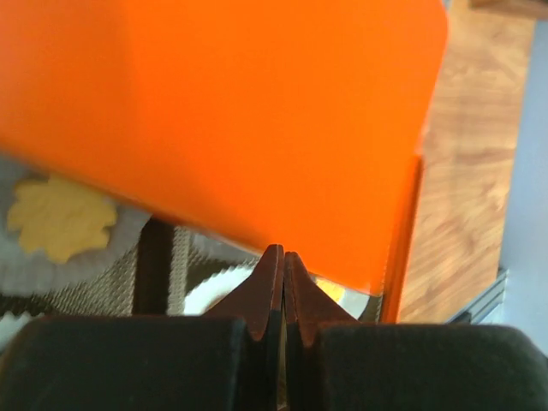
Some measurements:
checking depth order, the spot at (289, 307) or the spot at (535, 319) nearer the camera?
spot at (289, 307)
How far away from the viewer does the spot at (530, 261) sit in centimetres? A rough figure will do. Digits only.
74
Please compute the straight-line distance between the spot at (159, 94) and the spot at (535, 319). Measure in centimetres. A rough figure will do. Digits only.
89
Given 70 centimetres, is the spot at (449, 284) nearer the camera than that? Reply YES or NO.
YES.
